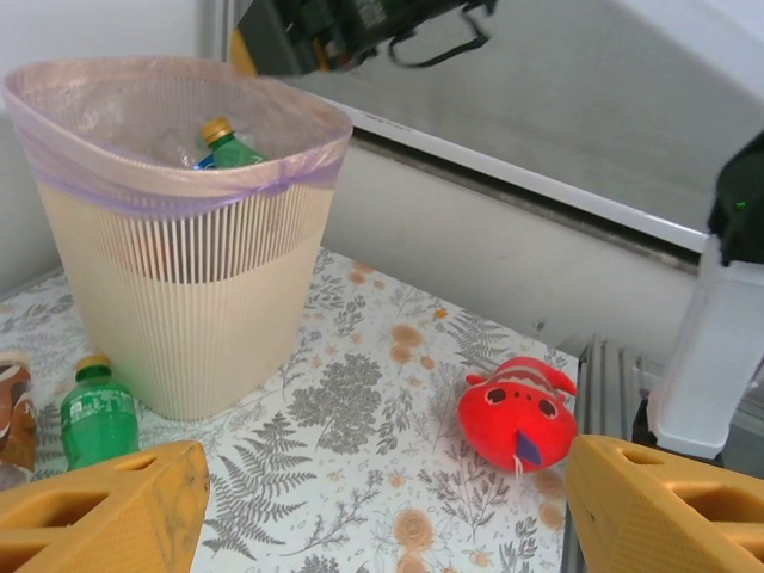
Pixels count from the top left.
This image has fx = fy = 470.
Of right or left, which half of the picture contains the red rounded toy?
Right.

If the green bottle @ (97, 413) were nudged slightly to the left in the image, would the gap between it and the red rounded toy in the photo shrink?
No.

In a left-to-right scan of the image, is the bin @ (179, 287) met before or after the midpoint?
Before.

